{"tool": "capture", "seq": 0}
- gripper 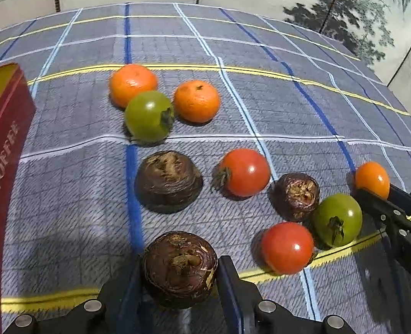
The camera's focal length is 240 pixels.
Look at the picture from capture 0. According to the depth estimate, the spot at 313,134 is 8.8 in from the camera.
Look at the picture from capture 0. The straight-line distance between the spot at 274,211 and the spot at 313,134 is 4.4 in.
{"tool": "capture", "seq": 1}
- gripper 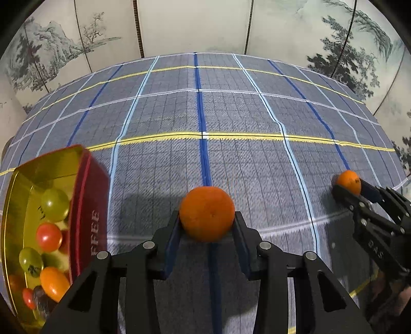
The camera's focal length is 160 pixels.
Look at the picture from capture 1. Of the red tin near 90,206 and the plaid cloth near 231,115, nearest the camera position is the red tin.
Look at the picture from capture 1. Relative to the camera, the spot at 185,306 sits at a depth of 3.6 in.
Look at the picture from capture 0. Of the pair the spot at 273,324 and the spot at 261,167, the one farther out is the spot at 261,167.
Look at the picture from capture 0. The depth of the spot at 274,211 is 6.2 in.
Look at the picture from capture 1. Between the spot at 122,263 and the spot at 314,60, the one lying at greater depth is the spot at 314,60.
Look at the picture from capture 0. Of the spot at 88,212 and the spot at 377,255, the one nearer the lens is the spot at 88,212.
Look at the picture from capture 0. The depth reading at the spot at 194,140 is 7.2 in.
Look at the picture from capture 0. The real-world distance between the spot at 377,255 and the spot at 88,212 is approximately 9.0 in.
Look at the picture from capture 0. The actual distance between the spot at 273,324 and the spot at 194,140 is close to 5.6 in.
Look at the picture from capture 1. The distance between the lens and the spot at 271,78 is 10.8 in.
